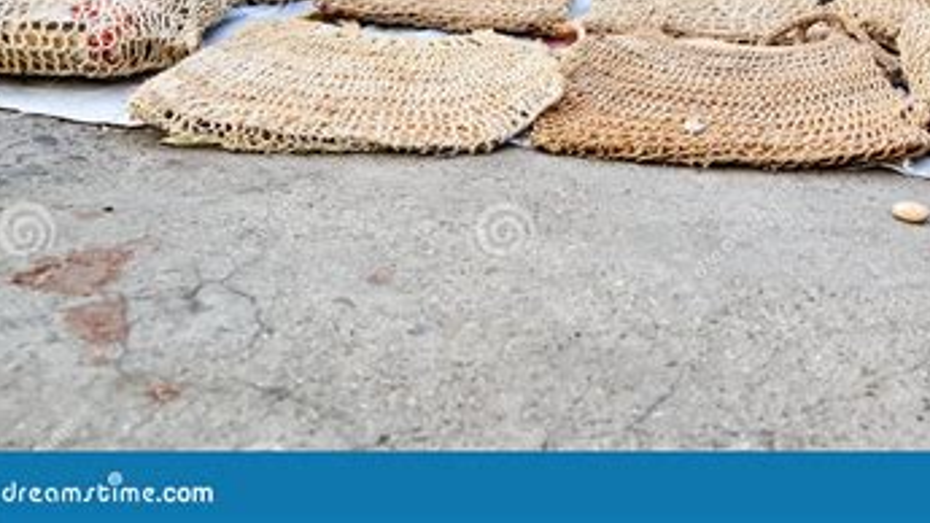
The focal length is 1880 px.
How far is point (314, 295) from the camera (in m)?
1.33
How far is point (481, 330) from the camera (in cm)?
131.0
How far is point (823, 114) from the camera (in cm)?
154.7
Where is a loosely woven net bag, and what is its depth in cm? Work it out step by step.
Pixel: (351, 90)
Edges: (136, 95), (562, 84)
Apparent span = √((562 − 136)² + (95 − 84)²) = 426 px
Physical span ≈ 35.0 cm
Depth = focal length × physical span ÷ apparent span = 1880 × 35.0 ÷ 426 = 154.5 cm
